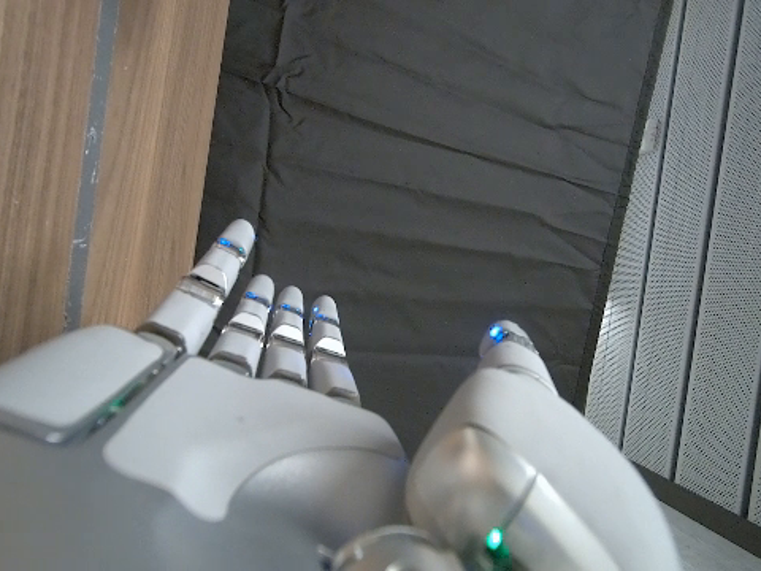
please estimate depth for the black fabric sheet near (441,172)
67.6 cm
